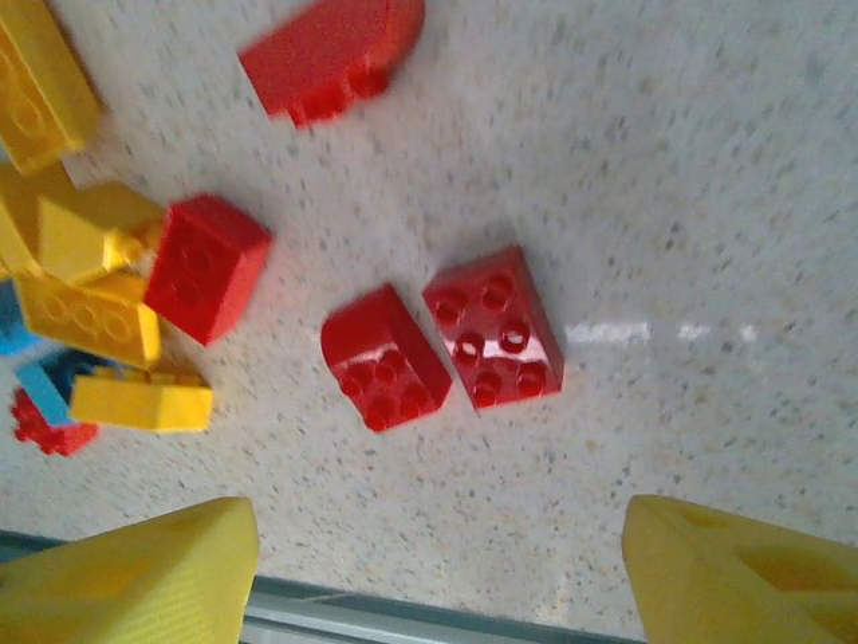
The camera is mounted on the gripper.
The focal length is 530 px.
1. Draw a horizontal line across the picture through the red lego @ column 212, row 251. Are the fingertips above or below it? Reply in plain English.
The fingertips appear below the red lego @ column 212, row 251 in the picture.
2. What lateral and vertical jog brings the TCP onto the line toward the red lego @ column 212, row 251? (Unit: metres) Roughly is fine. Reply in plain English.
It needs 0.08 m to the left and 0.01 m up.
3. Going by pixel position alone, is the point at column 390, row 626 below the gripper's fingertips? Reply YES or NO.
YES.
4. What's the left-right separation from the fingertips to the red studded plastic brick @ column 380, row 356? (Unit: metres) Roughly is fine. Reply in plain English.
Close to 0.02 m to the left.
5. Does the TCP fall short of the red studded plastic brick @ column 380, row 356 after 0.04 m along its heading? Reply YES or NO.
YES.
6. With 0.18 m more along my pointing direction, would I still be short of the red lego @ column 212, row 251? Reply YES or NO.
NO.
